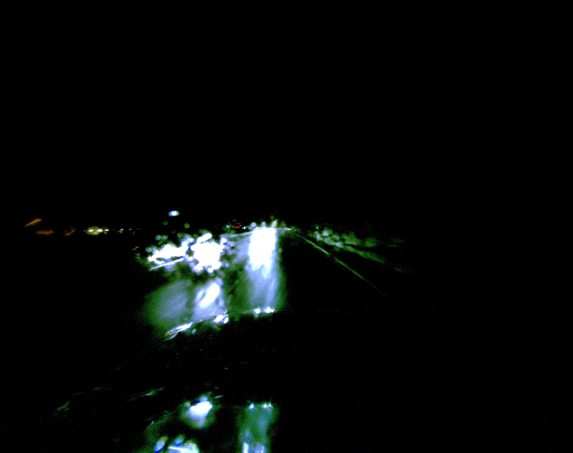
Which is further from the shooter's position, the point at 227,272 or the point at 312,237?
the point at 312,237

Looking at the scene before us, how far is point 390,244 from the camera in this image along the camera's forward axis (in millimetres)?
6708

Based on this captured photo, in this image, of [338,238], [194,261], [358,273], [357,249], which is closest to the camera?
[358,273]

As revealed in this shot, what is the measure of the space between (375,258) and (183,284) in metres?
6.86

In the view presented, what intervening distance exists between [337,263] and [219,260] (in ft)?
15.0

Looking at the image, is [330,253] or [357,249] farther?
[330,253]

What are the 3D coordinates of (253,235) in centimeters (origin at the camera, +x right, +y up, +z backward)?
(-491, -142, -2864)

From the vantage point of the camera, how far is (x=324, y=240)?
18.4 metres

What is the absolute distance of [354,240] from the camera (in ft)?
34.4

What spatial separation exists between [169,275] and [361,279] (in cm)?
596

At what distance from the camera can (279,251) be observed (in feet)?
42.4

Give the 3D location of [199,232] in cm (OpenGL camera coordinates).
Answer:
(-338, -27, -792)

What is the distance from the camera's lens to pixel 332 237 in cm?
1564

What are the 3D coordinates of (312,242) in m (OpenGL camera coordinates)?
(1.97, -1.51, -18.87)

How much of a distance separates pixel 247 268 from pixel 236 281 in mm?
1593

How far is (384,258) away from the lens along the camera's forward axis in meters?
6.96

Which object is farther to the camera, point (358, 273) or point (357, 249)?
point (357, 249)

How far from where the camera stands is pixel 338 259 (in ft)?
30.6

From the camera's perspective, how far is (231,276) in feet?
22.0

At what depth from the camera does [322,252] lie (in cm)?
1243

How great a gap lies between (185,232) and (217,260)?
1.50 meters

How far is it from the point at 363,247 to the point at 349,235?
6.59ft

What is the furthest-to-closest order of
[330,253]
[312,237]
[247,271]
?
[312,237], [330,253], [247,271]
